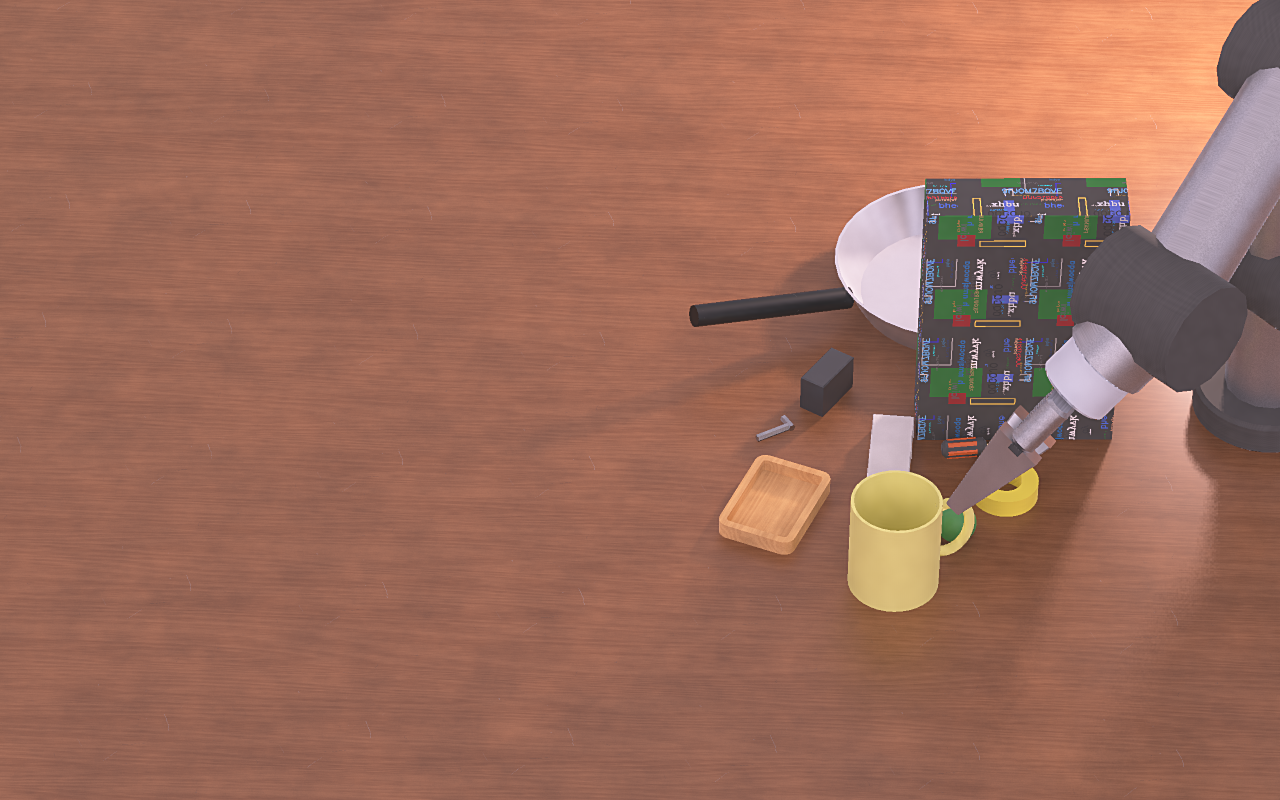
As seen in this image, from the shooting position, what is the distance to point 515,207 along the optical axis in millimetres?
5450

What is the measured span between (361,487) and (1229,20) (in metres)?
1.167

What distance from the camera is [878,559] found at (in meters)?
4.966

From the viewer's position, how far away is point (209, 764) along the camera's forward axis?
4.852 m

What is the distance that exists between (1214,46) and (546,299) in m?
0.820

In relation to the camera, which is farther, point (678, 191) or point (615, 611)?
point (678, 191)

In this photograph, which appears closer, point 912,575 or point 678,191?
point 912,575

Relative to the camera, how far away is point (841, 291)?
5282mm

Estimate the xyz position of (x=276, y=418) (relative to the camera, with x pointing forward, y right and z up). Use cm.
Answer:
(520.7, -35.6, -1.8)

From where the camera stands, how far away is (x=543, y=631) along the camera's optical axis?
4.984m

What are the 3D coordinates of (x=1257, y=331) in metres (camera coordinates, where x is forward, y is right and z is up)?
(5.113, 0.595, 0.066)

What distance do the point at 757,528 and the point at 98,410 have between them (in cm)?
66.6

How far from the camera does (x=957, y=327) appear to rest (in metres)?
5.089

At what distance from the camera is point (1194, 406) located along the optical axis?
521.1 cm

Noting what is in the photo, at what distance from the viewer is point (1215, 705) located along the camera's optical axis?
4914 mm

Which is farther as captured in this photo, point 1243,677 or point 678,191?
point 678,191

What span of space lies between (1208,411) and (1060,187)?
0.303 metres
